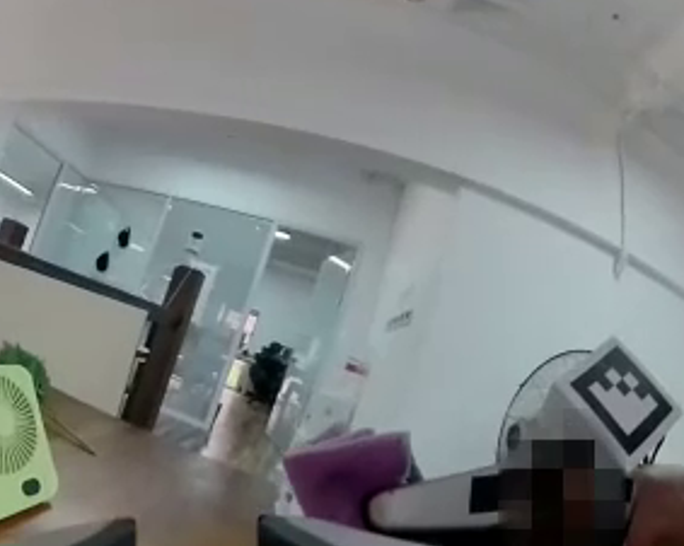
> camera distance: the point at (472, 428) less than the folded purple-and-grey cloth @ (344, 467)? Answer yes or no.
No.
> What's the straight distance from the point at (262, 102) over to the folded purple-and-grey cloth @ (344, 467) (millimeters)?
Looks like 2166mm.
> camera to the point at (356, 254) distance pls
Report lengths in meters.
It's 3.802m away.
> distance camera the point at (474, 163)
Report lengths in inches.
It's 81.7in away.
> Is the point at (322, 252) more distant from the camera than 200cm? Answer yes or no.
Yes.
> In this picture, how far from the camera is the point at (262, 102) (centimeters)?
Roughly 201.5cm from the viewpoint.
